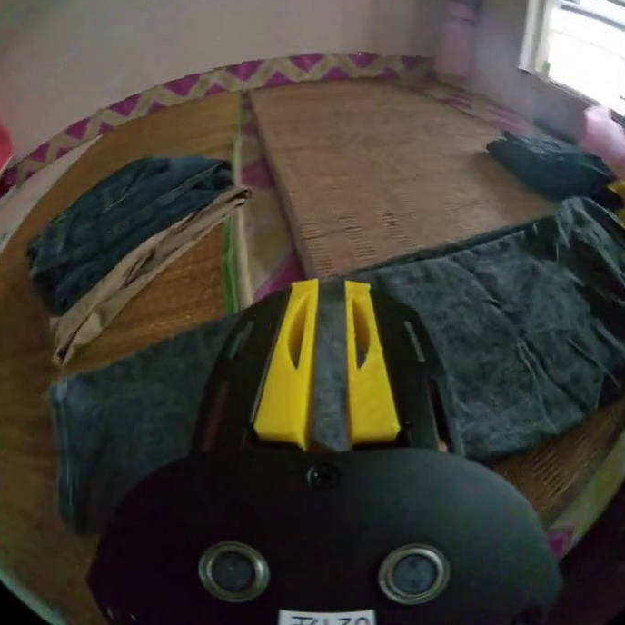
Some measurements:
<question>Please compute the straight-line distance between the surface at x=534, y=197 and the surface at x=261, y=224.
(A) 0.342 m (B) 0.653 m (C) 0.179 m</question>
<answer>(B)</answer>
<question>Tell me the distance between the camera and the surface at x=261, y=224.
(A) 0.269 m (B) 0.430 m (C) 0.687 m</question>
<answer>(B)</answer>
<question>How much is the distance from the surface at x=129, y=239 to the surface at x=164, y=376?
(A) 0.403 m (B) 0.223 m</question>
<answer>(B)</answer>
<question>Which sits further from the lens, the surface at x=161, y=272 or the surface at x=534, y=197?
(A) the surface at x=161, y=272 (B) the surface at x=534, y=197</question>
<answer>(B)</answer>
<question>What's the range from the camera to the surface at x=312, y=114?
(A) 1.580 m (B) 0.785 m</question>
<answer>(B)</answer>
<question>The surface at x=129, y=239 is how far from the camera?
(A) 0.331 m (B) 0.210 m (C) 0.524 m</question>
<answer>(A)</answer>
